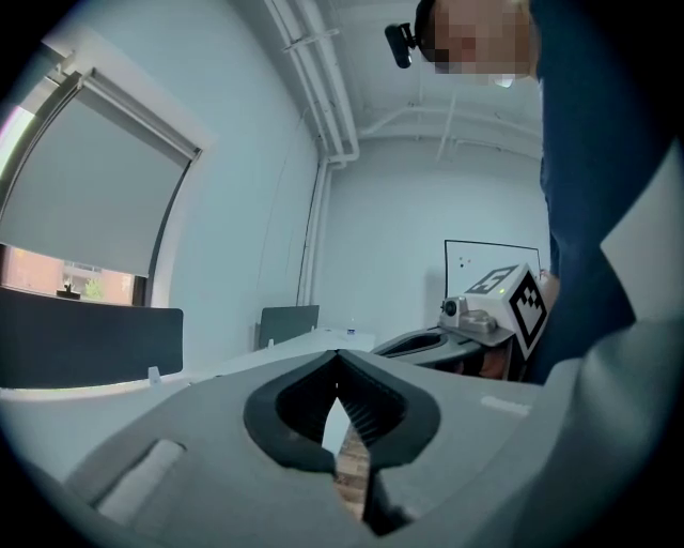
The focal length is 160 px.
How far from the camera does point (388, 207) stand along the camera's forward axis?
5.747 feet

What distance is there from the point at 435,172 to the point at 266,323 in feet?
7.927

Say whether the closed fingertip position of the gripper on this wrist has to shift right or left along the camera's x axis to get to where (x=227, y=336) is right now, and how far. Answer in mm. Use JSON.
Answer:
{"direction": "left", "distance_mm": 589}

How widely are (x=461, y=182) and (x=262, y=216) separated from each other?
227.8 centimetres

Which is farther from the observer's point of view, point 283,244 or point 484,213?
point 484,213

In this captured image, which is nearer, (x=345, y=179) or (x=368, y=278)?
(x=368, y=278)

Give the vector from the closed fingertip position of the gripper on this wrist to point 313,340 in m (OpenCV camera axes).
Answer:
(-0.216, 0.467, 1.051)

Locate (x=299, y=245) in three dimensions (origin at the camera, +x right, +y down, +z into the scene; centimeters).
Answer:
(-37.4, -24.3, 142.3)

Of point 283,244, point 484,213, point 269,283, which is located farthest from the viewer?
point 484,213

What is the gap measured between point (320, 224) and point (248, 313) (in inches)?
45.94

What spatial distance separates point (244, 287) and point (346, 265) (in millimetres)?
1112

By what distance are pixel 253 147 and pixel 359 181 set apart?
1.402 metres

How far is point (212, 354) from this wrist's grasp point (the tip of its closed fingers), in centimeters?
84.3

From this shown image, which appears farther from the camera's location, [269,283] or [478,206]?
[478,206]

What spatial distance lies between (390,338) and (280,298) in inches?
45.07

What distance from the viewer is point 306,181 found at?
1438 mm

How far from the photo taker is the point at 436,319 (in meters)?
1.486

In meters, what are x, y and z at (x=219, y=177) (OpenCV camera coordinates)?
(-0.580, -0.456, 0.596)

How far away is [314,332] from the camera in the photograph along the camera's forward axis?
1.428 meters

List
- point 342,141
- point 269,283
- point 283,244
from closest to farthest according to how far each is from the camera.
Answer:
point 269,283 < point 283,244 < point 342,141

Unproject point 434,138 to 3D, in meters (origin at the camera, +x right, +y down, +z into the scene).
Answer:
(1.374, -1.974, 1.771)

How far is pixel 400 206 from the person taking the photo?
1.729m

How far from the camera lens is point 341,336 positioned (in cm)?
137.7

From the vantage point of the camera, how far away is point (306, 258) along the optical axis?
4.881 feet

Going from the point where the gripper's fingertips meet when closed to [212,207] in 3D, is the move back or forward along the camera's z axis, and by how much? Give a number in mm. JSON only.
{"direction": "forward", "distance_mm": 480}

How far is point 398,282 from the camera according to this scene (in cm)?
162.3

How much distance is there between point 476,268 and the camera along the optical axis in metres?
1.241
